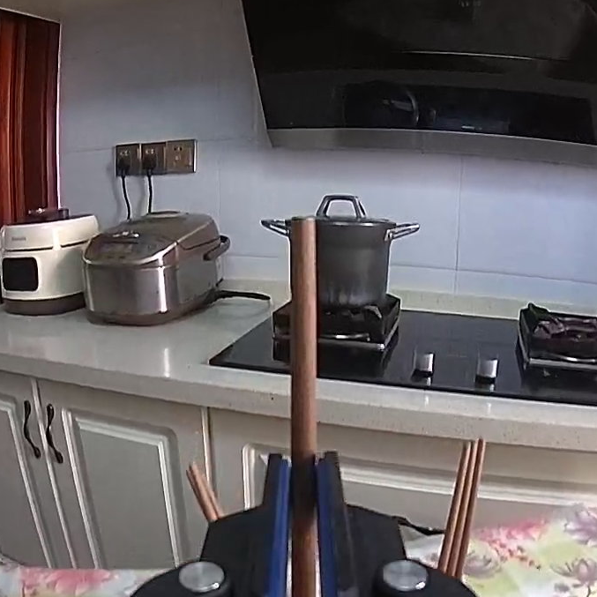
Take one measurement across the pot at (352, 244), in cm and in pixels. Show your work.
True span ≈ 17.7 cm
Edge pixels: (329, 307), (369, 217)
Span in pixels = √((369 − 329)² + (307 − 217)²) = 98 px
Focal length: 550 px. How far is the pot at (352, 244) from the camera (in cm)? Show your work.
Distance = focal length × true span ÷ span in pixels = 550 × 17.7 ÷ 98 = 99.3 cm
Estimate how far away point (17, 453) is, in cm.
106.5
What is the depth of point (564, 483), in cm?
73.1
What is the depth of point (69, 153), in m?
1.484
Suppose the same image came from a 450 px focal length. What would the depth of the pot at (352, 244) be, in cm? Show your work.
Distance = focal length × true span ÷ span in pixels = 450 × 17.7 ÷ 98 = 81.3 cm
